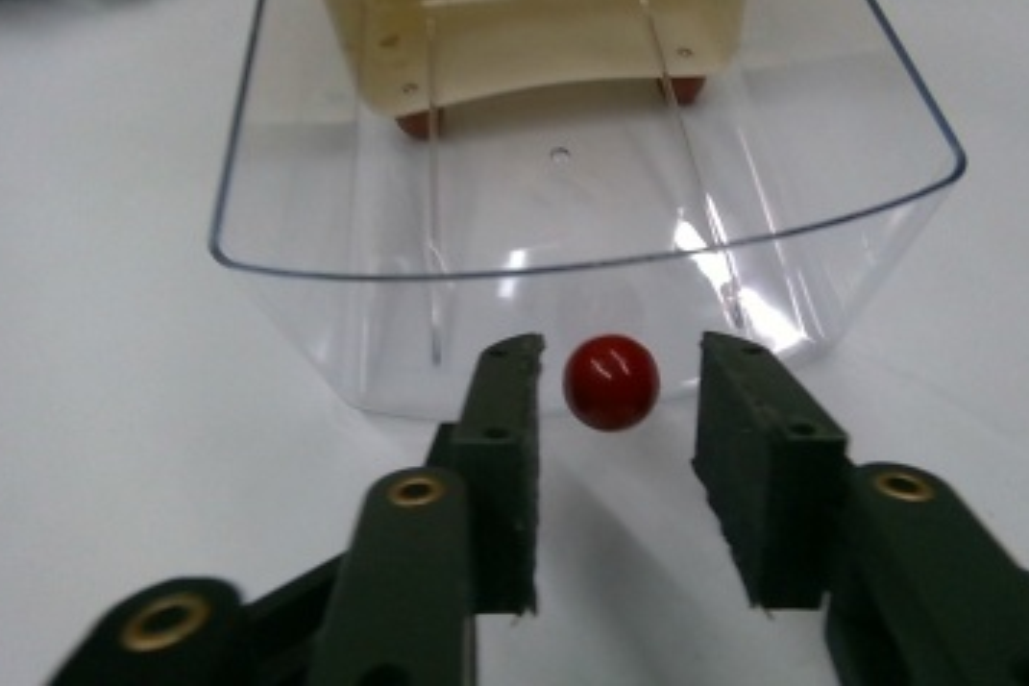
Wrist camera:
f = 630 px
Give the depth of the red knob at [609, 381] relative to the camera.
88 mm
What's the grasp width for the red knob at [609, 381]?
14 mm
